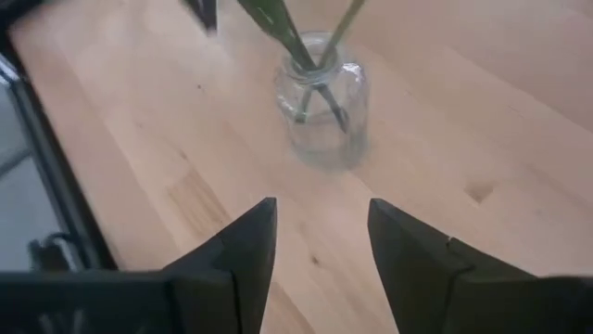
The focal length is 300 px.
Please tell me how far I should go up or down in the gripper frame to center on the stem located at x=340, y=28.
up: 79 mm
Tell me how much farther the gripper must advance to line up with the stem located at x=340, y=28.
221 mm
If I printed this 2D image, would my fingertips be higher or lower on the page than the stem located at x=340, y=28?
lower
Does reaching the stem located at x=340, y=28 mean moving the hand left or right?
right
